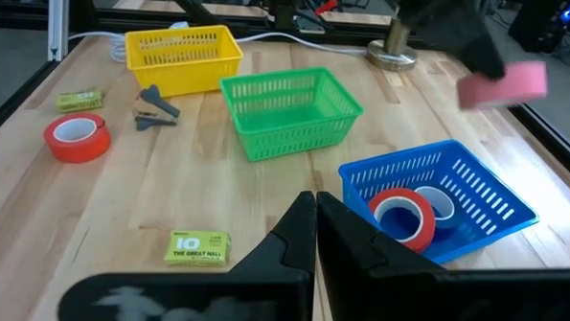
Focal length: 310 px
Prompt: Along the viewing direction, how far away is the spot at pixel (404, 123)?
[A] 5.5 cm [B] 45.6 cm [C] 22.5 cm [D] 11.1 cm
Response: [B]

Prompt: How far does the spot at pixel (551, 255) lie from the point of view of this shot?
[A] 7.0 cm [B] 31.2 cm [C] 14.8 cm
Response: [B]

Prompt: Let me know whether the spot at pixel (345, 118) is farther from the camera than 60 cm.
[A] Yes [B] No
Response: [B]

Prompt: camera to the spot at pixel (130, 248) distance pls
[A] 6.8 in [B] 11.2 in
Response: [B]

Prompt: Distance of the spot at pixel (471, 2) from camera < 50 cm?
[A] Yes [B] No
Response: [A]

